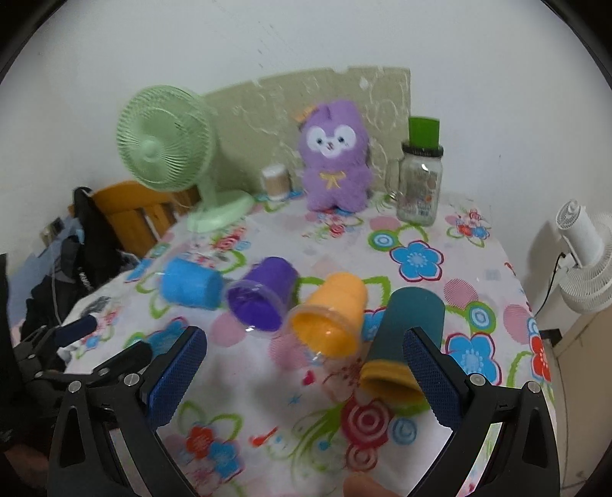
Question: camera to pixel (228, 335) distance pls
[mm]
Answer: In camera coordinates, pixel (228, 335) has a depth of 267 mm.

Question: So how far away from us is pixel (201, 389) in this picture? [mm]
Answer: The z-distance from the camera to pixel (201, 389) is 213 mm.

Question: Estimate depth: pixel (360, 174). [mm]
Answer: The range from the camera to pixel (360, 174) is 402 mm.

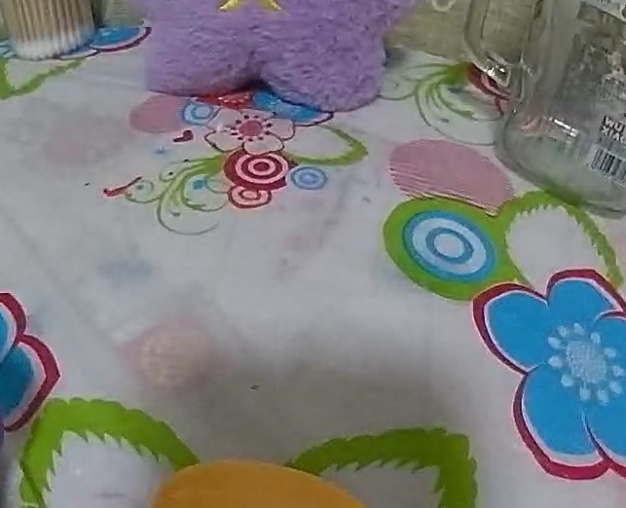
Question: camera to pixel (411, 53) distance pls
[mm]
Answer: In camera coordinates, pixel (411, 53) has a depth of 358 mm.

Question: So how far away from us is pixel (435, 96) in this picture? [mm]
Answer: The z-distance from the camera to pixel (435, 96) is 317 mm.

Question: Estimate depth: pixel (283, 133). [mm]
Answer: The range from the camera to pixel (283, 133) is 273 mm.

